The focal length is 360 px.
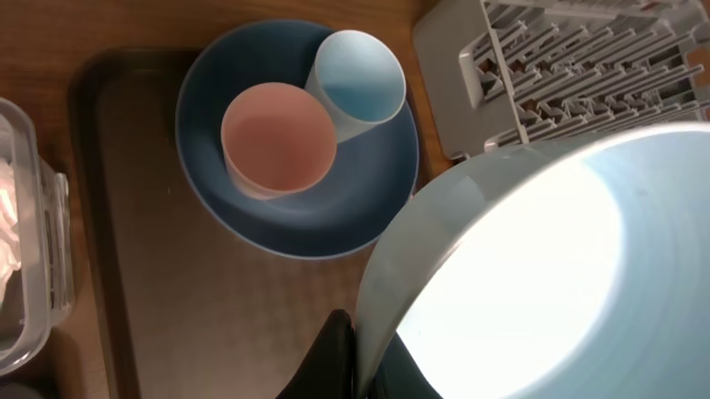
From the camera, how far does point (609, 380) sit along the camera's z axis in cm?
12.0

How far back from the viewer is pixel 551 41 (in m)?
0.493

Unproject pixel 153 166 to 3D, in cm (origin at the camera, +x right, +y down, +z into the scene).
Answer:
(-16.0, -2.6, 28.1)

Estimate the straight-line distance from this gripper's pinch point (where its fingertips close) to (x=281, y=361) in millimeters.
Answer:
231

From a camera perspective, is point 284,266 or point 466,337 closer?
point 466,337

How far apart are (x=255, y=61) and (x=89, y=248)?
0.630 ft

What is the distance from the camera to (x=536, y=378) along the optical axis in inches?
5.05

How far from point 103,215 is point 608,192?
302 mm

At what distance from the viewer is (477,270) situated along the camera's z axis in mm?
113

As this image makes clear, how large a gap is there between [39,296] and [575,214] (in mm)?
227

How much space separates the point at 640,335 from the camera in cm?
11.8

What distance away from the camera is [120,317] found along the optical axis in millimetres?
254

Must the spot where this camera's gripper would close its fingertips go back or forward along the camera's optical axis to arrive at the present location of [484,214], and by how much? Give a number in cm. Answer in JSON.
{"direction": "back", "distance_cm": 3.3}

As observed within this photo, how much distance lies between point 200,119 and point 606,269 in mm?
265

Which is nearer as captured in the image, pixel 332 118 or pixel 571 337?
pixel 571 337

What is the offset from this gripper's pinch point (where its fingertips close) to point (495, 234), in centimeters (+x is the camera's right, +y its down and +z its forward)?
(4.3, -2.3, 1.4)

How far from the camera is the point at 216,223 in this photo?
0.293 m

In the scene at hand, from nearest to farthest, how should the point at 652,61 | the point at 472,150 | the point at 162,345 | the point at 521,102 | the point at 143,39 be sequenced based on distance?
the point at 162,345
the point at 143,39
the point at 472,150
the point at 521,102
the point at 652,61

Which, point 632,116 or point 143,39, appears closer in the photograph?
point 143,39

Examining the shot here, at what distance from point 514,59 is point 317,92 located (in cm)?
30.1

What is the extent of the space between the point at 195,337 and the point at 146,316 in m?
0.038

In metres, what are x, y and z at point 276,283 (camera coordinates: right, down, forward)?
(-0.068, 0.070, 0.305)

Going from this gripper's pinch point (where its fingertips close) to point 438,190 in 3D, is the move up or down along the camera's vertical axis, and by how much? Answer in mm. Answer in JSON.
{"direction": "up", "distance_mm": 36}

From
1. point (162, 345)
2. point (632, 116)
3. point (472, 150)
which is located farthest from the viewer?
point (632, 116)

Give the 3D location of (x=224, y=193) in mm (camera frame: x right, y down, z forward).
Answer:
(-106, -6, 287)

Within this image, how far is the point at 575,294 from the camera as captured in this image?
0.394ft

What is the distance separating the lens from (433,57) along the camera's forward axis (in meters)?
0.396
